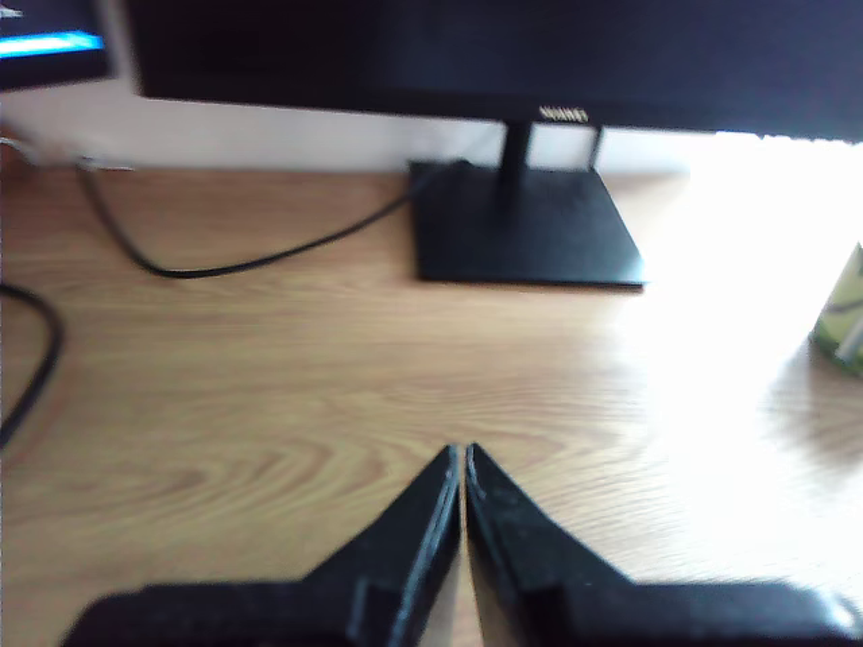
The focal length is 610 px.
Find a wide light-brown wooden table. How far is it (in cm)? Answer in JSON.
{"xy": [270, 406], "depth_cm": 34.7}
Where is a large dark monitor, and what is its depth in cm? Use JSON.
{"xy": [486, 53], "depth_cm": 37.9}
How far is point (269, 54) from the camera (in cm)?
37.1
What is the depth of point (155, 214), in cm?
47.7
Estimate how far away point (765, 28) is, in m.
0.379
